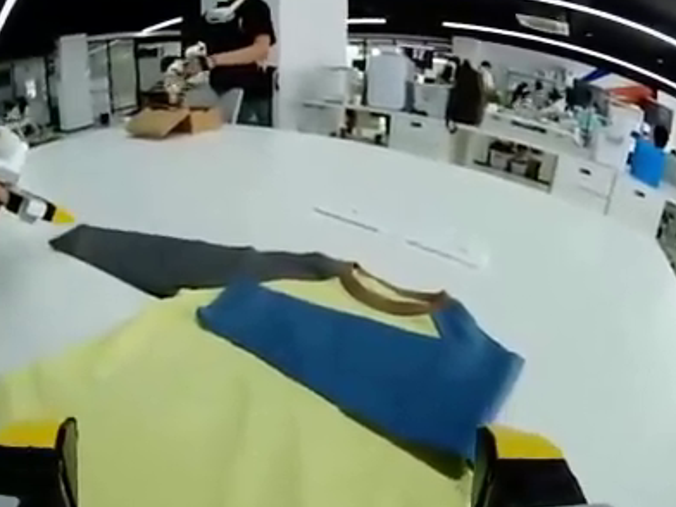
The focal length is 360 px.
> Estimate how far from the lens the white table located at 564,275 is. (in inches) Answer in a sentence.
The white table located at 564,275 lies at roughly 19.4 inches from the camera.
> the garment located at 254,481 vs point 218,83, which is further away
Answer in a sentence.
Of the garment located at 254,481 and point 218,83, the more distant from the viewpoint is point 218,83.
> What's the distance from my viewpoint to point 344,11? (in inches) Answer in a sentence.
From where the picture was taken, point 344,11 is about 120.5 inches away.
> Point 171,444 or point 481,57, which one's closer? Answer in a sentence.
The nearer to the camera, of point 481,57 and point 171,444, is point 171,444.
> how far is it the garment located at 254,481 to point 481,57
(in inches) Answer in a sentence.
The straight-line distance between the garment located at 254,481 and point 481,57 is 252.7 inches.
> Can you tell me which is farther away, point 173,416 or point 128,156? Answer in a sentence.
In terms of distance to the camera, between point 173,416 and point 128,156 the larger belongs to point 128,156.
